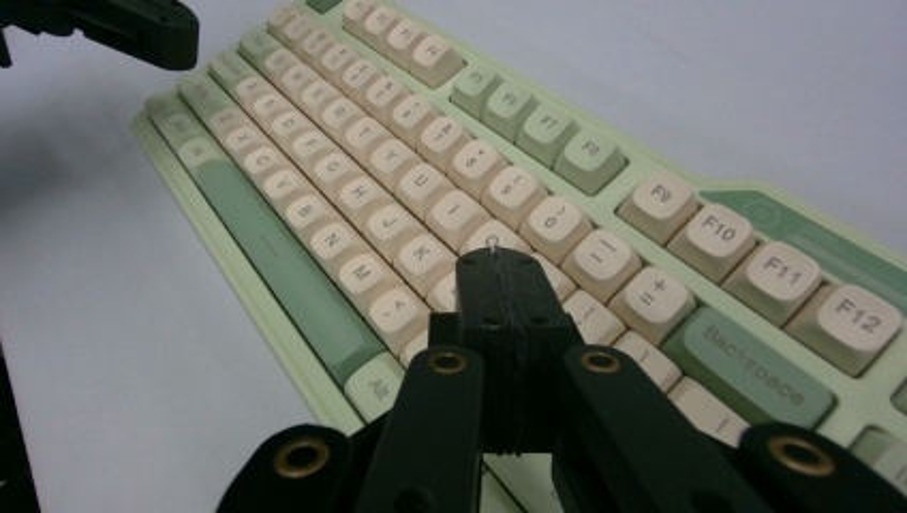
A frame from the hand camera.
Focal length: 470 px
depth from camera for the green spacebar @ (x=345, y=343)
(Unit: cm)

14.5 cm

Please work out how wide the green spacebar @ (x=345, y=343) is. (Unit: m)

0.017 m

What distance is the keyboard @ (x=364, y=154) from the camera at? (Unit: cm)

18.4 cm

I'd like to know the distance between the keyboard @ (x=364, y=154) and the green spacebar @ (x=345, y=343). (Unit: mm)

78 mm

